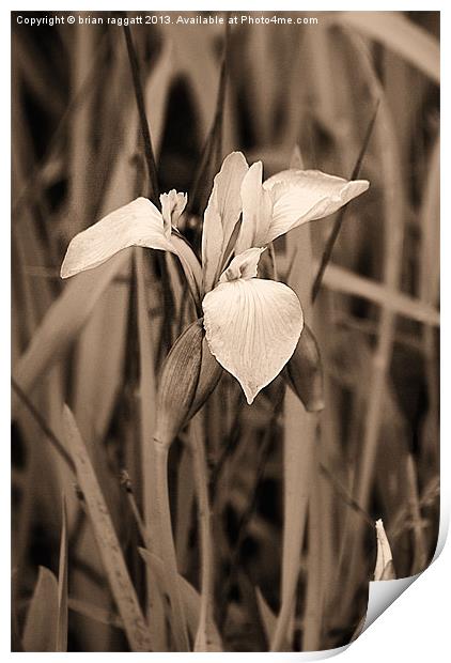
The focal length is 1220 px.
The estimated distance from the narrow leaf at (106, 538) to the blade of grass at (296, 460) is 6.4 cm.
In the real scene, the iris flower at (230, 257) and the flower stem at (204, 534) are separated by 8.7 cm, point to point.
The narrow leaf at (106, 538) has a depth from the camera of 38.2 cm.
